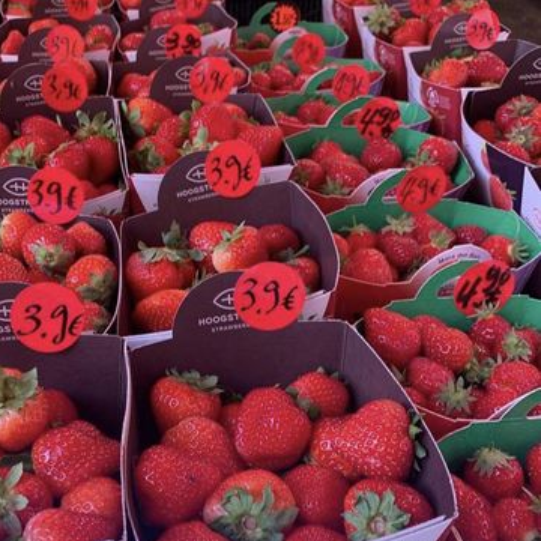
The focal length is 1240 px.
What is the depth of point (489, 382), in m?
0.670
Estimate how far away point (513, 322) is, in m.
0.732
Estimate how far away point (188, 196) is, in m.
0.743
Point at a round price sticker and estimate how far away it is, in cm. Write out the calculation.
Pixel: (47, 317)
Edge pixels: (11, 311), (83, 325)
Span in the image = √((83 − 11)² + (325 − 311)²) = 73 px
True span ≈ 3.5 cm
Depth = focal length × true span / span in the image = 1240 × 3.5 / 73 = 59.5 cm
